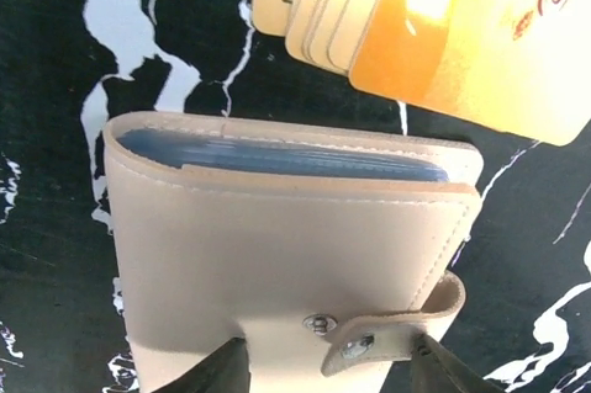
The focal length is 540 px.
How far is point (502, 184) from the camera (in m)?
0.132
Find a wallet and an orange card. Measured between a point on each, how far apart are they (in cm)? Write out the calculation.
Wallet: pixel (291, 226), depth: about 11.1 cm
Orange card: pixel (505, 51), depth: about 9.9 cm
Gap in the image plane: about 5.1 cm
Depth gap = 11.1 - 9.9 = 1.2 cm
Total distance = sqrt(gap in the image plane^2 + depth gap^2) = sqrt(5.1^2 + 1.2^2) = 5.2 cm
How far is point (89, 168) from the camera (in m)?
0.112
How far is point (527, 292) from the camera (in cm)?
16.8
